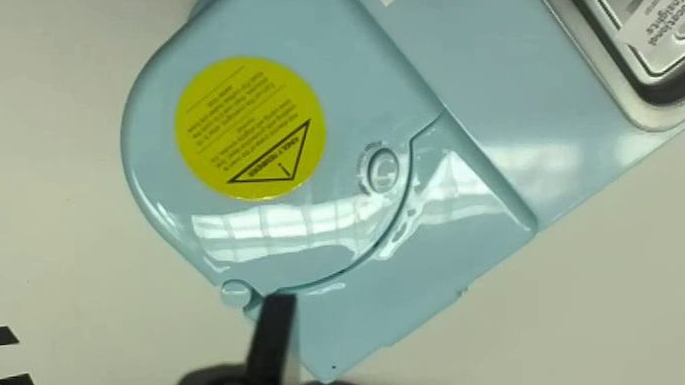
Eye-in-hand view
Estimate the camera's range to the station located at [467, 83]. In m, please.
Approx. 0.323 metres.
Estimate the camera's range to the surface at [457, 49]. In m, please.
Approx. 0.317 metres.
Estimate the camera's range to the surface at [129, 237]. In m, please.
Approx. 0.563 metres.
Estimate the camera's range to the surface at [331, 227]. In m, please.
Approx. 0.344 metres.
